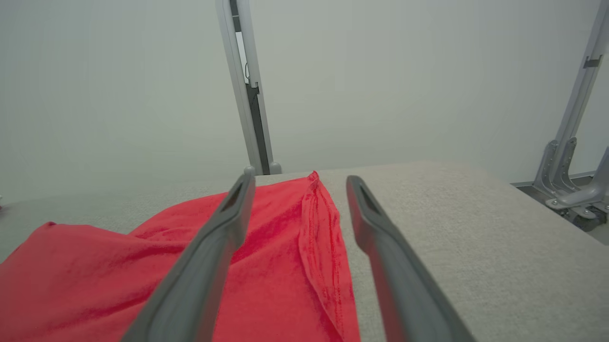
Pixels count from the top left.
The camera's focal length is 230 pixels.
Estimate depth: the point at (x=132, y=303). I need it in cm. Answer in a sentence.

The point at (x=132, y=303) is at a depth of 20.0 centimetres.

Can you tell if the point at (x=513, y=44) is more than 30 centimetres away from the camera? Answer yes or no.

yes

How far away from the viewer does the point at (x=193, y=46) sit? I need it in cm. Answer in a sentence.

The camera is separated from the point at (x=193, y=46) by 62.3 centimetres.

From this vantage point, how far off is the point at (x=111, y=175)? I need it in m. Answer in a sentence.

In this image, the depth of the point at (x=111, y=175) is roughly 0.786 metres.

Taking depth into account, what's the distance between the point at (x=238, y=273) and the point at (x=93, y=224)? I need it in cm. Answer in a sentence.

The 3D distance between the point at (x=238, y=273) and the point at (x=93, y=224) comes to 28.0 centimetres.

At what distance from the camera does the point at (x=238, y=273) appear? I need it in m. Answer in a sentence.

The range from the camera to the point at (x=238, y=273) is 0.224 metres.

